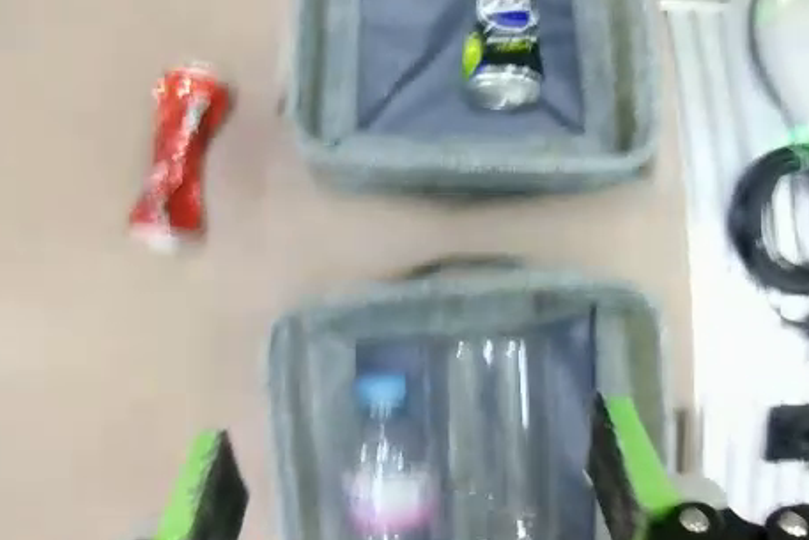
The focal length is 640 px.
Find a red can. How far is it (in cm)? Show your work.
Position in the image: (193, 96)
Edge pixels: (163, 249), (198, 64)
Span in the image = sqrt((198 - 163)^2 + (249 - 64)^2) = 188 px
Real span ≈ 12.8 cm
Distance from the camera = focal length * real span / span in the image = 640 * 12.8 / 188 = 43.6 cm
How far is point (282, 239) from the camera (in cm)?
44.6
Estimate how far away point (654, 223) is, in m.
0.428
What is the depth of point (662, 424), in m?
0.319
